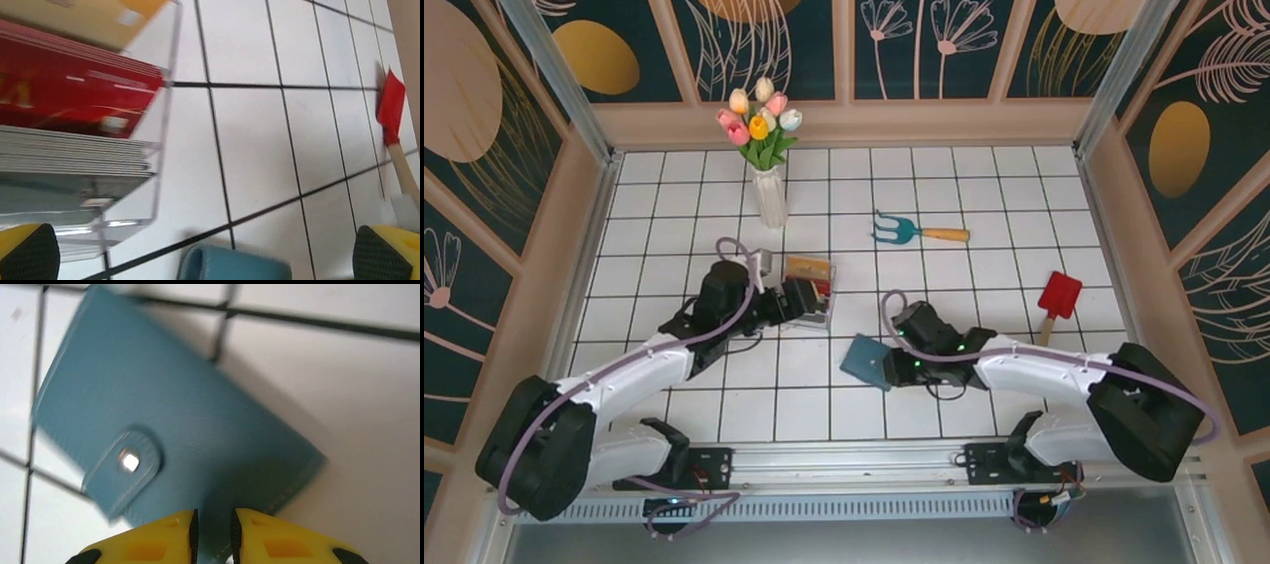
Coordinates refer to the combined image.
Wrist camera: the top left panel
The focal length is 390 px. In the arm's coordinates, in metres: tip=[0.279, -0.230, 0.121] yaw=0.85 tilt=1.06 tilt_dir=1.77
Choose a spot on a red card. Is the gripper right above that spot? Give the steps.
Red card: at (27, 86)
Where the gripper would land: (14, 233)
Gap right in the picture ≈ -0.021 m, after correcting for the viewing angle (in raw pixels, the point is right of the landing spot)
Gap up in the picture ≈ 0.052 m
Picture right, in the arm's axes = (cos(yaw), sin(yaw)) = (cos(0.85), sin(0.85)) = (0.660, 0.751)
Picture up, in the arm's axes = (-sin(yaw), cos(yaw)) = (-0.751, 0.660)
Move = gap right · picture right + gap up · picture up = -0.021 · (0.660, 0.751) + 0.052 · (-0.751, 0.660) = (-0.053, 0.019) m
Goal = tip + move = (0.279, -0.230) + (-0.053, 0.019) = (0.226, -0.211) m
Length of the move = √((-0.053)² + 0.019²) = 0.056 m
Lined up (within 0.02 m)? 0.056 ≥ 0.02, so no
